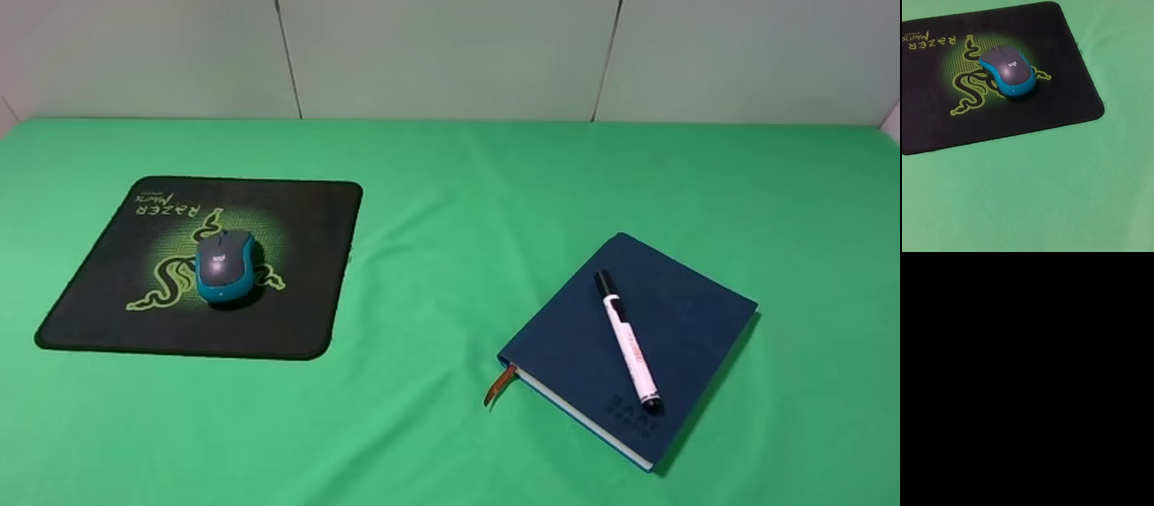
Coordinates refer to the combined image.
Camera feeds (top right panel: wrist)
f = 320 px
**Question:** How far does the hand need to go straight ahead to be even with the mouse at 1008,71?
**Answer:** Approx. 31.1 centimeters.

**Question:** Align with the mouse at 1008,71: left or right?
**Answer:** Left.

